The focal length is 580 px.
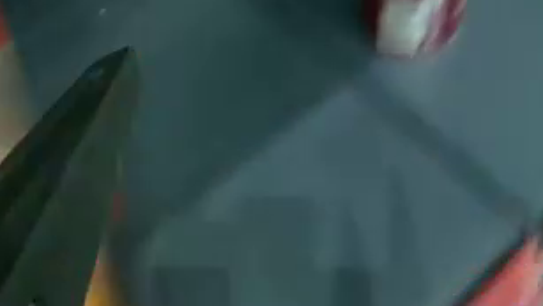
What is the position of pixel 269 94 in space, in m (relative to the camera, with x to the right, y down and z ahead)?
(0.000, -0.037, 0.369)

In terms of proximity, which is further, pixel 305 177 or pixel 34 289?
pixel 305 177

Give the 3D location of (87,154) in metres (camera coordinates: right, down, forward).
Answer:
(-0.031, 0.000, 0.104)

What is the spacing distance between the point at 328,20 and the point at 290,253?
0.17 meters

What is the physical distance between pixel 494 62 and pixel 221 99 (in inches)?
6.90

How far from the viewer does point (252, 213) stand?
13.06 inches

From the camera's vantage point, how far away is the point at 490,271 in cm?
29.9

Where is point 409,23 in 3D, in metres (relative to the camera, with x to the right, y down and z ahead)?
(0.083, -0.077, 0.342)

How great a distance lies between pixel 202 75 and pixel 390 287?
0.585ft

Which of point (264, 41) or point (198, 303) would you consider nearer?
point (198, 303)

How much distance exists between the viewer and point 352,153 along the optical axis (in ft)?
1.12

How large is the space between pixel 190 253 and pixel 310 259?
0.212 feet

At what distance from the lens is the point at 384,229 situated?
1.040 feet

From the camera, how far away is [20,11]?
36.6 cm

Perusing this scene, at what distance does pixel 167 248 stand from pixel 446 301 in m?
0.15

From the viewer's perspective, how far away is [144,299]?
0.32m

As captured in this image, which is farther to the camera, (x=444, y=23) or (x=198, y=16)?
(x=198, y=16)

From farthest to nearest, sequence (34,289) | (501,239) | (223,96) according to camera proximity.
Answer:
(223,96), (501,239), (34,289)

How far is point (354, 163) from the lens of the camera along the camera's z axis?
0.34 metres

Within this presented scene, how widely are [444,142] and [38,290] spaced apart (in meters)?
0.28

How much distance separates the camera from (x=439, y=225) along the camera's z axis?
0.31 metres

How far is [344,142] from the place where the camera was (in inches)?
13.65

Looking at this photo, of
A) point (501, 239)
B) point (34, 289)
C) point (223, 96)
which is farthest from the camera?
point (223, 96)
